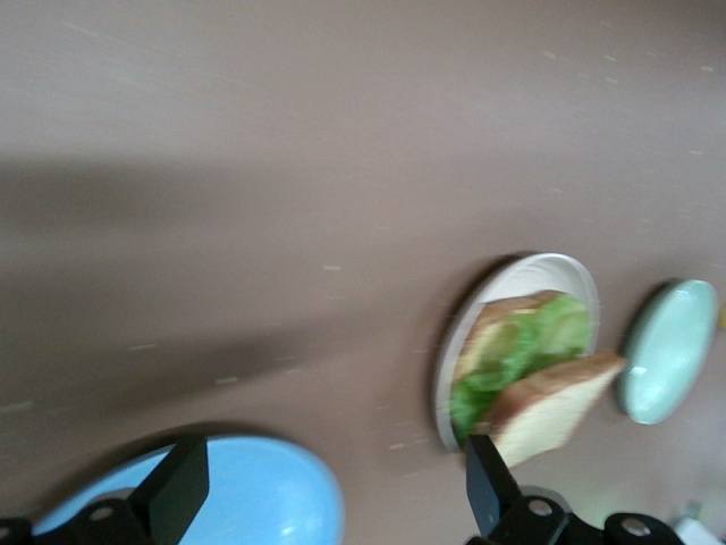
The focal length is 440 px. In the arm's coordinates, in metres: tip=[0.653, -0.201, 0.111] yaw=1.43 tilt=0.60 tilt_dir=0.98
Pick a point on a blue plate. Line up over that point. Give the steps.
Blue plate: at (248, 501)
Going straight down, the gripper lands at: (240, 324)
Error right in the picture ~ -0.012 m
Error up in the picture ~ -0.123 m
Picture right, in the arm's axes = (cos(yaw), sin(yaw)) = (cos(1.43), sin(1.43)) = (0.140, 0.990)
Picture up, in the arm's axes = (-sin(yaw), cos(yaw)) = (-0.990, 0.140)
Move = error right * picture right + error up * picture up = -0.012 * (0.140, 0.990) + (-0.123) * (-0.990, 0.140) = (0.120, -0.029) m
Goal = tip + move = (0.653, -0.201) + (0.120, -0.029) = (0.773, -0.230) m
Length of the move = sqrt(0.120**2 + (-0.029)**2) = 0.123 m
Lined up before moving (within 0.02 m)? 0.123 >= 0.02, so no
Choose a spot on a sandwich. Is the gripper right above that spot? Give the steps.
Sandwich: at (533, 363)
Going straight down, the gripper lands at: (240, 324)
Error right in the picture ~ 0.222 m
Error up in the picture ~ -0.078 m
Picture right, in the arm's axes = (cos(yaw), sin(yaw)) = (cos(1.43), sin(1.43)) = (0.140, 0.990)
Picture up, in the arm's axes = (-sin(yaw), cos(yaw)) = (-0.990, 0.140)
Move = error right * picture right + error up * picture up = 0.222 * (0.140, 0.990) + (-0.078) * (-0.990, 0.140) = (0.108, 0.209) m
Goal = tip + move = (0.653, -0.201) + (0.108, 0.209) = (0.761, 0.008) m
Length of the move = sqrt(0.108**2 + 0.209**2) = 0.235 m
Lined up (within 0.02 m)? 0.235 >= 0.02, so no
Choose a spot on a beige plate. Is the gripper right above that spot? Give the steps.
Beige plate: at (568, 263)
Going straight down, the gripper lands at: (240, 324)
Error right in the picture ~ 0.290 m
Error up in the picture ~ -0.009 m, ignoring height (the point only appears above the landing spot because of the viewpoint)
Picture right, in the arm's axes = (cos(yaw), sin(yaw)) = (cos(1.43), sin(1.43)) = (0.140, 0.990)
Picture up, in the arm's axes = (-sin(yaw), cos(yaw)) = (-0.990, 0.140)
Move = error right * picture right + error up * picture up = 0.290 * (0.140, 0.990) + (-0.009) * (-0.990, 0.140) = (0.050, 0.286) m
Goal = tip + move = (0.653, -0.201) + (0.050, 0.286) = (0.703, 0.085) m
Length of the move = sqrt(0.050**2 + 0.286**2) = 0.290 m
Lined up (within 0.02 m)? 0.290 >= 0.02, so no
